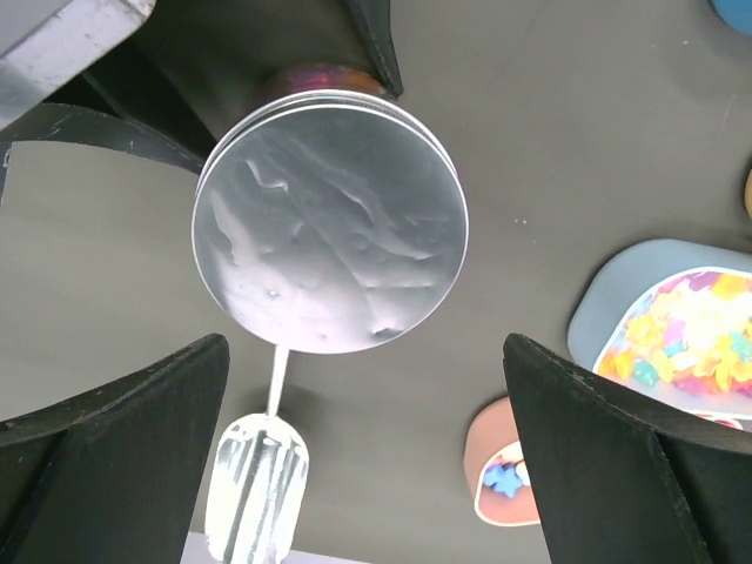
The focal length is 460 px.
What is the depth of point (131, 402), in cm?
9.1
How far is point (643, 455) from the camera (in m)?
0.07
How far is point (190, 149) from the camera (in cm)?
17.4
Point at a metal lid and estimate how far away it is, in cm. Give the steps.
Pixel: (330, 212)
Edges: (194, 221), (467, 221)
Apparent size = 467 − 194 = 273 px
Real size ≈ 7.9 cm
Distance from the camera = focal length × real size ÷ apparent size = 460 × 7.9 ÷ 273 = 13.3 cm
